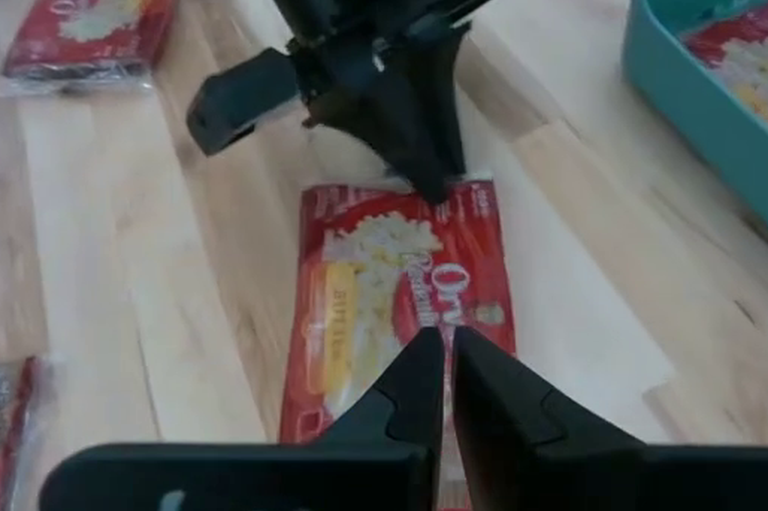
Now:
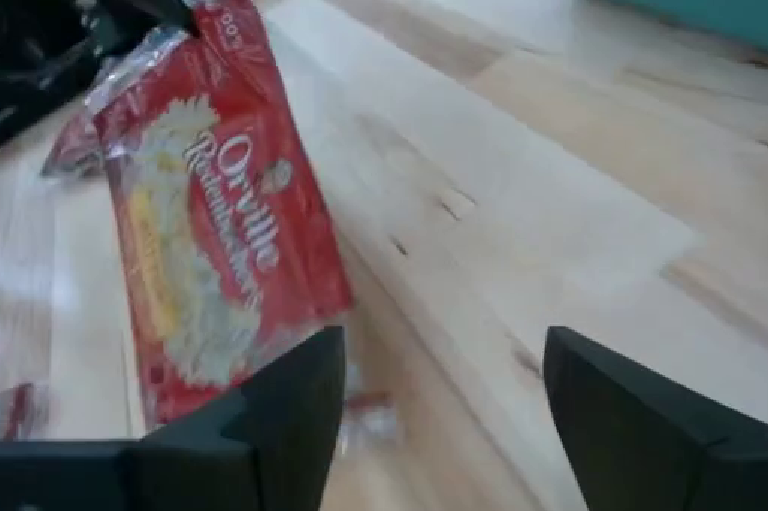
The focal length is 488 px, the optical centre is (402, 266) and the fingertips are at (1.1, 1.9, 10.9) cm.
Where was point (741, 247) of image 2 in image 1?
[703, 391]
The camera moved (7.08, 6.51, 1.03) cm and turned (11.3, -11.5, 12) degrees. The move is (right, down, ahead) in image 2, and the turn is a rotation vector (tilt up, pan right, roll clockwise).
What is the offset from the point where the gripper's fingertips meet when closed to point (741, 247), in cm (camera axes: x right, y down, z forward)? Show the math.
Match in image 1: (703, 391)
Lens distortion: small
Corrected for the turn = (703, 391) rotated by (-11.3, 11.5, -12) degrees = (926, 437)
Disparity in y = 437 - 247 = 190 px
Pixels from centre = 437 - 266 = 171 px
Depth = (focal length * move down - pixels from centre * move ahead) / disparity = (488 * 6.51 - 171 * 1.03) / 190 = (3176.88 - 176.13) / 190 = 3000.75 / 190 = 15.8 cm
Right of the camera = (x - centre x) * depth / focal length = (741 - 402) * 15.8 / 488 = 11.0 cm
Down from the camera = (y - centre y) * depth / focal length = (247 - 266) * 15.8 / 488 = -0.6 cm
From the fingertips = (right, down, depth) - fingertips = (11.0, -0.6, 15.8) - (1.1, 1.9, 10.9) = (9.9, -2.5, 4.9) cm
If I closed now, would that point be between the fingertips? no
